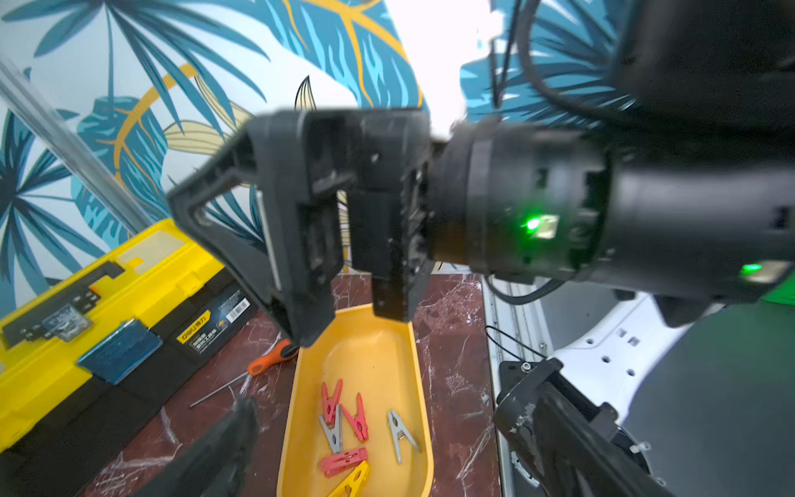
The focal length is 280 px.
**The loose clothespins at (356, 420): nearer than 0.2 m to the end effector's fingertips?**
no

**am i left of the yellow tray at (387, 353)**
no

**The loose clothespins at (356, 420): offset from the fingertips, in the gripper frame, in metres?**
left: 0.05 m / down: 0.27 m / forward: 0.17 m

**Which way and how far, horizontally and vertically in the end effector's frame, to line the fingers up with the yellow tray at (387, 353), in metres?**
left: 0.01 m / down: 0.25 m

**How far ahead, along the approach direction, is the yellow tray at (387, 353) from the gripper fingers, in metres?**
0.26 m

